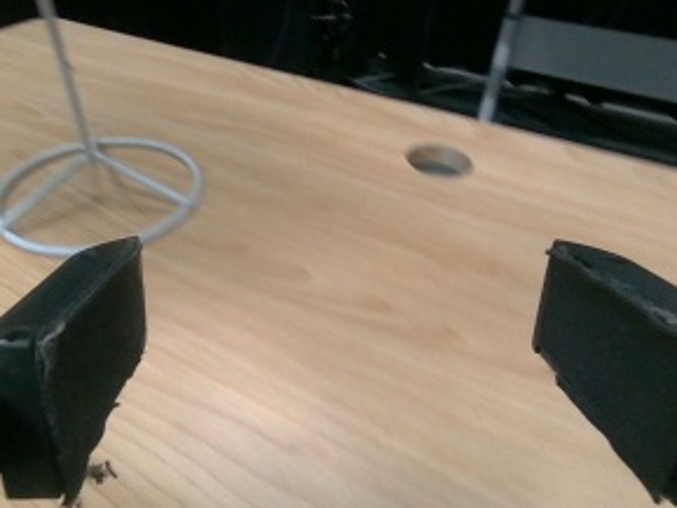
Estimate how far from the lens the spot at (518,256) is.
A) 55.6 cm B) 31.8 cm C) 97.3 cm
B
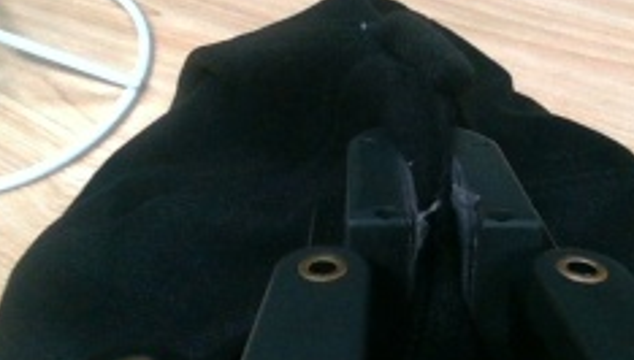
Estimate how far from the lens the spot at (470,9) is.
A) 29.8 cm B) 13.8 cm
A
